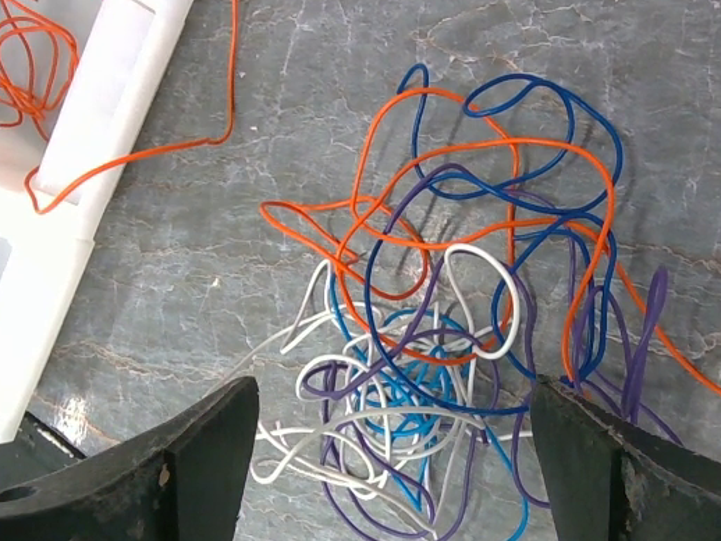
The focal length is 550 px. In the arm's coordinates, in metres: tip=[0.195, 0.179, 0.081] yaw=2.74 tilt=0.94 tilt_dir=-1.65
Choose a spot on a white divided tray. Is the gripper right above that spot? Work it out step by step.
White divided tray: at (22, 257)
Spot straight below the gripper: (458, 371)
Offset right in the image ≈ -0.186 m
Offset up in the image ≈ 0.049 m
Image right, in the arm's axes = (cos(yaw), sin(yaw)) = (cos(2.74), sin(2.74)) = (-0.920, 0.391)
Image up, in the arm's axes = (-sin(yaw), cos(yaw)) = (-0.391, -0.920)
Move = offset right * image right + offset up * image up = -0.186 * (-0.920, 0.391) + 0.049 * (-0.391, -0.920) = (0.152, -0.118) m
Target = tip + move = (0.195, 0.179) + (0.152, -0.118) = (0.347, 0.061) m
Distance to move = sqrt(0.152^2 + (-0.118)^2) = 0.192 m
Lined up (within 0.02 m)? 0.192 >= 0.02, so no
